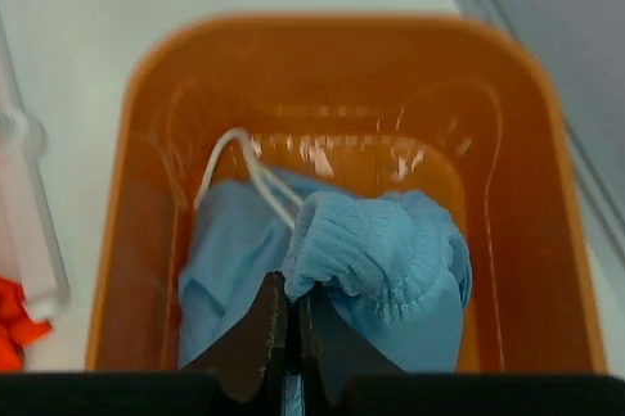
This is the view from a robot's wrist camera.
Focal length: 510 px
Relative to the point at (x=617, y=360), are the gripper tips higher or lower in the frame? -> higher
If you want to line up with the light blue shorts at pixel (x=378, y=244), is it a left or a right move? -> right
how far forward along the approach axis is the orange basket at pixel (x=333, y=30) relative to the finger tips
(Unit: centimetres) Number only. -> 23.5
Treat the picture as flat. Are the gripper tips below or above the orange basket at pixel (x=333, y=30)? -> below
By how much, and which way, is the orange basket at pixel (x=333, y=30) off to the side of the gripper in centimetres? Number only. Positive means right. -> 2.6
